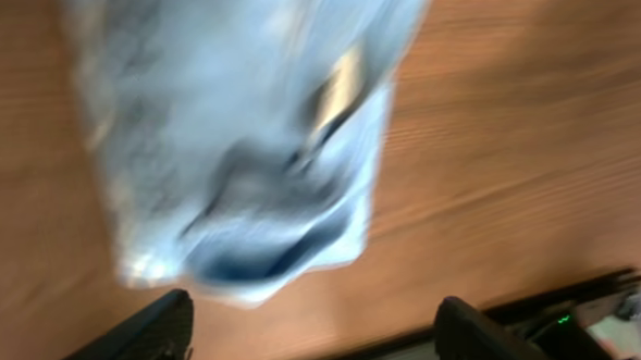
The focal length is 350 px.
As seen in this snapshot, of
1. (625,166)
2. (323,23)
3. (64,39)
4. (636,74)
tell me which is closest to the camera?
(323,23)

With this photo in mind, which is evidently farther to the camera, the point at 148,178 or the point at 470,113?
the point at 470,113

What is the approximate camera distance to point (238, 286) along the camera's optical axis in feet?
0.700

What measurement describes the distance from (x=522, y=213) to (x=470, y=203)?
0.070 m

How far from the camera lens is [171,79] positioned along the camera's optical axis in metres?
0.148

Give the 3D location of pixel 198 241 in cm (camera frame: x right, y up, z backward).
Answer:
(-7.0, -3.6, -20.1)

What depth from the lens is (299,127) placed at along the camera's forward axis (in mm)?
165

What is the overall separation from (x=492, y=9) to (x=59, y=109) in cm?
25.6

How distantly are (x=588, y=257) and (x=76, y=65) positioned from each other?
540mm

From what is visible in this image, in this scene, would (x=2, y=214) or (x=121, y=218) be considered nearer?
(x=121, y=218)

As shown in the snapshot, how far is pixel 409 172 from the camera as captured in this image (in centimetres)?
27.6

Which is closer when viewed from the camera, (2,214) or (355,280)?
(2,214)

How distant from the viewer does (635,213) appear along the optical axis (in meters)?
0.402

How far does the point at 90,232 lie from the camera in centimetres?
23.1

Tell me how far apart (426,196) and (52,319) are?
0.309 metres

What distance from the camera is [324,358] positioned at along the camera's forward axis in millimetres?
403

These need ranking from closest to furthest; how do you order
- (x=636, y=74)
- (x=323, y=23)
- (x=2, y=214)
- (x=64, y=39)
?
1. (x=323, y=23)
2. (x=64, y=39)
3. (x=2, y=214)
4. (x=636, y=74)

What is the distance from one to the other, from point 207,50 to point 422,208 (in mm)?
223

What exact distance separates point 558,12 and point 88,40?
27.2 cm

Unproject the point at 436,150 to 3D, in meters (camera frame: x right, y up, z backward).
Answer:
(0.089, 0.022, -0.271)

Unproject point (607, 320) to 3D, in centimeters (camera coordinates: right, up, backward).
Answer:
(40.6, -19.8, -49.6)

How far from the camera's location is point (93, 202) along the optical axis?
0.220 m

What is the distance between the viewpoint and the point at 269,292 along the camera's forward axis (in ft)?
0.738
